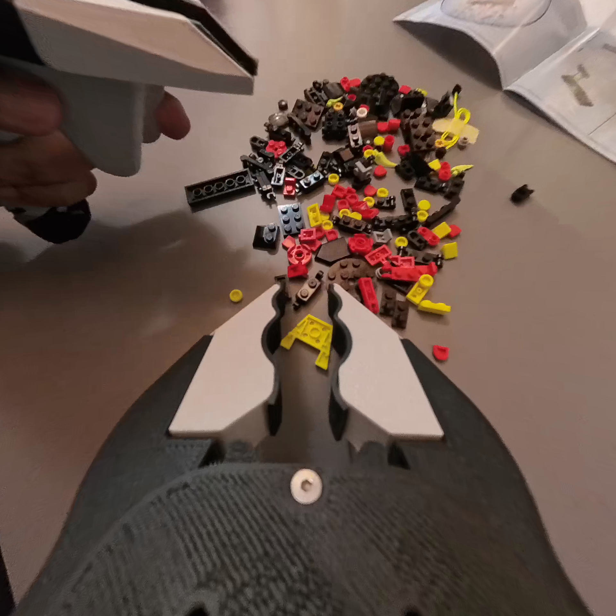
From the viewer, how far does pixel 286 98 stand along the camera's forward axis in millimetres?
219

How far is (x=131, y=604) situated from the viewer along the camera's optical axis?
3.7 centimetres

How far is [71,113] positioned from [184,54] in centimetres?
5.1

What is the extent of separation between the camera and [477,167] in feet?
0.62

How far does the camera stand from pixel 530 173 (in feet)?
0.61

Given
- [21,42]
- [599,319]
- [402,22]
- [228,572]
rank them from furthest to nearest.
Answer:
[402,22] > [599,319] > [21,42] > [228,572]

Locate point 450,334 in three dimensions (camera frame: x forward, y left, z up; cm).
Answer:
(15.2, -8.4, -1.6)

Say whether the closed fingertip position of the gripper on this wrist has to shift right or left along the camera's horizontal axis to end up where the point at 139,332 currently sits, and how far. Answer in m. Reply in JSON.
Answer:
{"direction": "left", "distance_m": 0.104}

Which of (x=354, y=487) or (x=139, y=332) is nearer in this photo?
(x=354, y=487)

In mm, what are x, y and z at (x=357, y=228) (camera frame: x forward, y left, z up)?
(169, -33, 52)

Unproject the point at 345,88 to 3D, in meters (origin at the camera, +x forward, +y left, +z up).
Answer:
(0.215, -0.031, 0.183)

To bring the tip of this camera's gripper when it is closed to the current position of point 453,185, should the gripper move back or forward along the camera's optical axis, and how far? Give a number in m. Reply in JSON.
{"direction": "forward", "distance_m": 0.029}

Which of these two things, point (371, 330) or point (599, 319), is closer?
point (371, 330)

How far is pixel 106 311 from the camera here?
0.540ft

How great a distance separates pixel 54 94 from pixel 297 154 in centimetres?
13.6

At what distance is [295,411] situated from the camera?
0.14 meters

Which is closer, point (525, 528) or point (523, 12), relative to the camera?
point (525, 528)

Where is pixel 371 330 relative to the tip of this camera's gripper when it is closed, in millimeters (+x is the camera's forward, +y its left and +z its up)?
(-56, -24, -23)

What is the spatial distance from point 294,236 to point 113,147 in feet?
0.33

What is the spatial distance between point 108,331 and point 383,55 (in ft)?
1.03

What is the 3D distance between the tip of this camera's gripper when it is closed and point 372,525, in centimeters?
12.0

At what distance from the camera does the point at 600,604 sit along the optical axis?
0.11 m

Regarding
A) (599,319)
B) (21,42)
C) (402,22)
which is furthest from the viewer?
(402,22)

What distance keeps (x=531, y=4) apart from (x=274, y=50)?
0.21 m

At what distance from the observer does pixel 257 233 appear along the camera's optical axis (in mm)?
173

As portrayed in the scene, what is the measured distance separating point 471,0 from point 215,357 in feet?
1.17

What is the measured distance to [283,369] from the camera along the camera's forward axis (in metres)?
0.15
